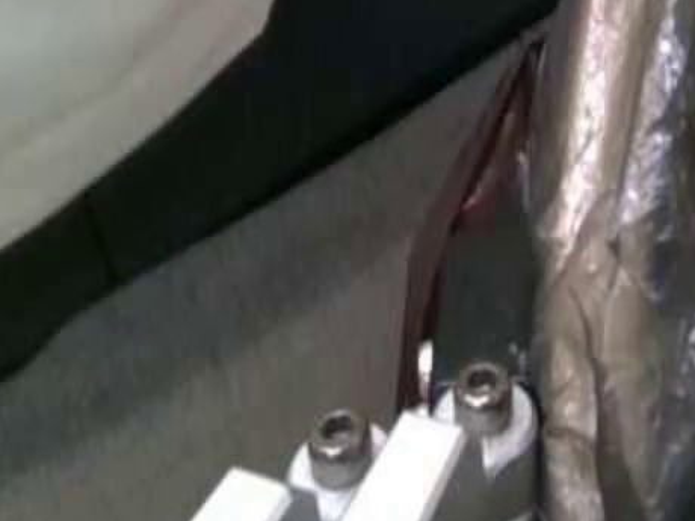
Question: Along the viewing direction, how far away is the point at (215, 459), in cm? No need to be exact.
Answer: I'd estimate 30 cm.

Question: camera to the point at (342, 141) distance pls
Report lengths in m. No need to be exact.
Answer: 0.33 m.

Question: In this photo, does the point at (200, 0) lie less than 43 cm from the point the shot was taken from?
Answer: Yes

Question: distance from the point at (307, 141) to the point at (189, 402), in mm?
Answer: Best guess: 90 mm.

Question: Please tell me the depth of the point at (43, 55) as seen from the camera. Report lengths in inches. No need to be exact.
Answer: It's about 6 in away.

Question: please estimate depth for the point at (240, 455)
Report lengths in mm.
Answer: About 301 mm from the camera.

